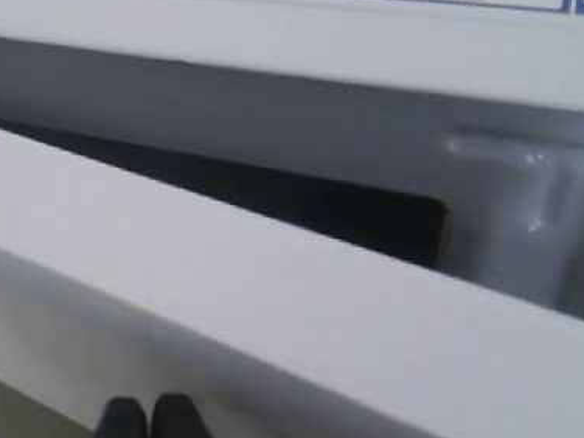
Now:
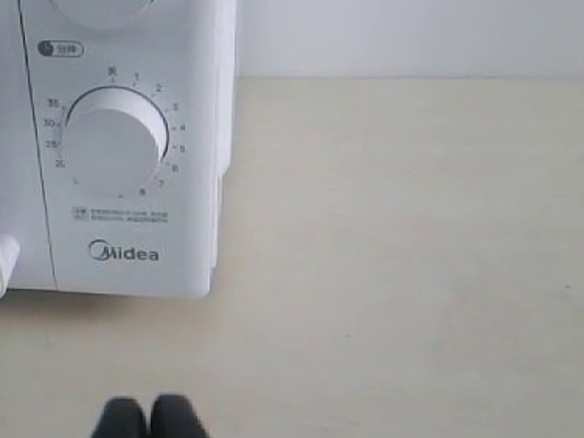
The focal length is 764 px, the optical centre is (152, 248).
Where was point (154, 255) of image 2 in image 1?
out of view
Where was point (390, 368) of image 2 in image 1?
out of view
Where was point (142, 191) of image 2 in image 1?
out of view
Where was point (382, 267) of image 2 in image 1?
out of view
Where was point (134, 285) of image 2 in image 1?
out of view
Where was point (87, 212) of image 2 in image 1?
out of view
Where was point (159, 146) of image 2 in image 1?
out of view
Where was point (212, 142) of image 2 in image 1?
out of view
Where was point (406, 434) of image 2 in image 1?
out of view
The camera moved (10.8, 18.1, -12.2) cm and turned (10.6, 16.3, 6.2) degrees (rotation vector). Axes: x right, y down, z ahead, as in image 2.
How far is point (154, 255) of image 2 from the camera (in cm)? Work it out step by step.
Same point in image 1: out of view, so can't triangulate
Depth ~ 36.5 cm
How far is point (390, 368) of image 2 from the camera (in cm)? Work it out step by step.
Same point in image 1: out of view, so can't triangulate
Depth ~ 36.4 cm
